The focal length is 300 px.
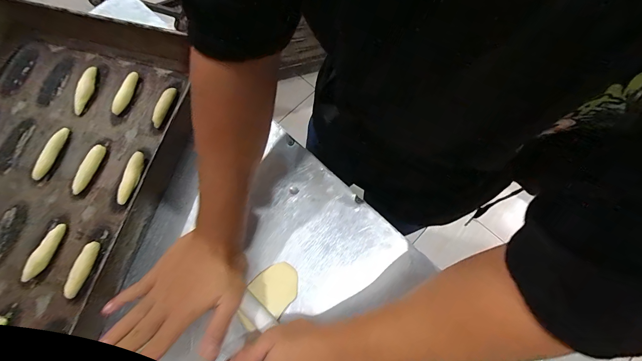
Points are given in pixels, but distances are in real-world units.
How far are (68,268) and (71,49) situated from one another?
1.121ft

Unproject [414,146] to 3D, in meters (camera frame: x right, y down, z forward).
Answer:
(0.130, -0.047, 0.412)

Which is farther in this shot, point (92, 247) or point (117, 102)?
point (117, 102)

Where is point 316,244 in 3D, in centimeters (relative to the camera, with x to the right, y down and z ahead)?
(-0.6, 8.0, 37.1)

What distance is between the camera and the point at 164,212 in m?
0.386

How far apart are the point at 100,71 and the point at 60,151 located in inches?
5.31

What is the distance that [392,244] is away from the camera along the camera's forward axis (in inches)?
14.39

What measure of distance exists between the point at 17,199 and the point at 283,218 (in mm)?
353

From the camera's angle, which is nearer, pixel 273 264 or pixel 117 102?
pixel 273 264

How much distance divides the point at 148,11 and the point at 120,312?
467mm

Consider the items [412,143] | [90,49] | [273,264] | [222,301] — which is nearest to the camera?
[222,301]

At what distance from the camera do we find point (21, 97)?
44.2cm

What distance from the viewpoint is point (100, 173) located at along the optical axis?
40.2cm

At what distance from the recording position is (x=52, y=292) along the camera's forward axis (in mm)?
356

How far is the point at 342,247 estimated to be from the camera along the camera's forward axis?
0.368m

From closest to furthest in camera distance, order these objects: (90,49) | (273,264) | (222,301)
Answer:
(222,301), (273,264), (90,49)

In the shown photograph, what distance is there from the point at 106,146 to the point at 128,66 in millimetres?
133

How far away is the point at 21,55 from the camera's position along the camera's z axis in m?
0.463

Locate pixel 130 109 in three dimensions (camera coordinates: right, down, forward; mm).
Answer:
(-278, -103, 434)

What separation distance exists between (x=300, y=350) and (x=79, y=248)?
0.305m

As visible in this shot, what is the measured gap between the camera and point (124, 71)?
0.455 metres

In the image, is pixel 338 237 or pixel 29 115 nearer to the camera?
pixel 338 237

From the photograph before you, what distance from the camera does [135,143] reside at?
0.418m
